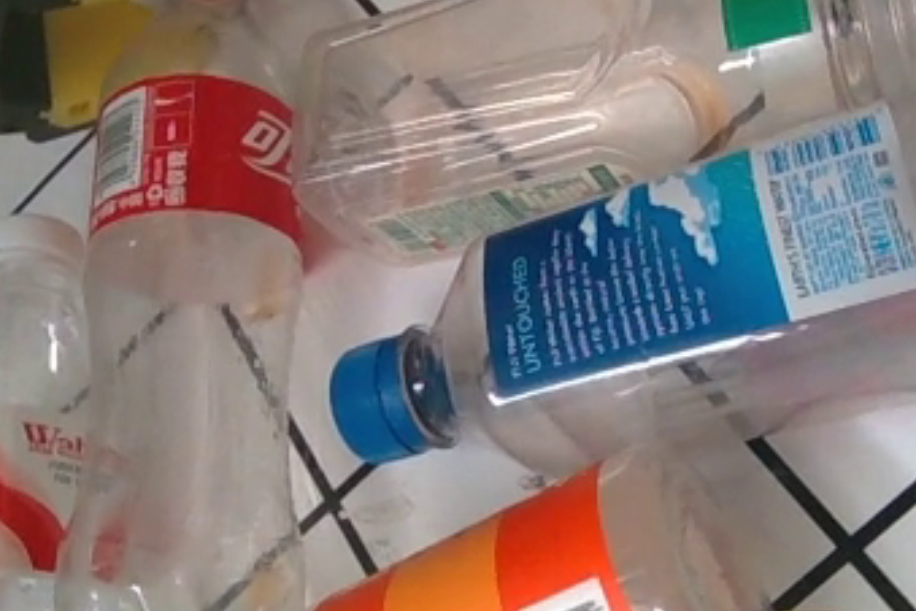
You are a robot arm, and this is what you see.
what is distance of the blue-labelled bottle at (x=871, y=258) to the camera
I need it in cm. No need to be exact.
20 centimetres

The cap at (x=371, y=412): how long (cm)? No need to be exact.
3 centimetres

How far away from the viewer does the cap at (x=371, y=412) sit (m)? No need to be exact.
0.26 metres

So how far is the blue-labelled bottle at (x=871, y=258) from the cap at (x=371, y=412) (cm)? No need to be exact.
12 centimetres

